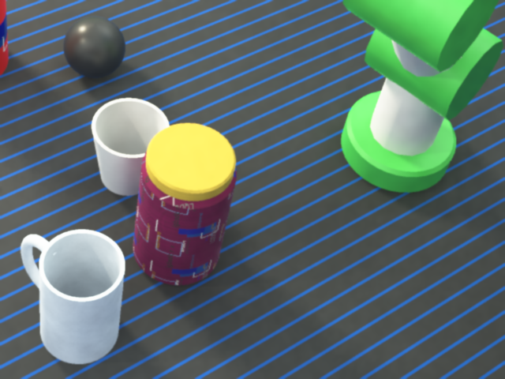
The ball located at (94, 46) appears at a camera distance of 112.0 cm.
Looking at the cup located at (125, 136) and the jar located at (183, 203), the camera sits closer to the jar.
The range from the camera to the mug located at (77, 276) is 97.0 cm.
Point (390, 67) is at a depth of 103.6 cm.
From the lens, point (407, 79) is about 103.0 cm away.
The segment joining point (35, 301) and the cup located at (125, 136) has a length of 19.9 cm.
From the camera's viewpoint, the farther of point (150, 190) and point (355, 50) is point (355, 50).
Seen from the camera, point (231, 363) lies at a depth of 98.5 cm.
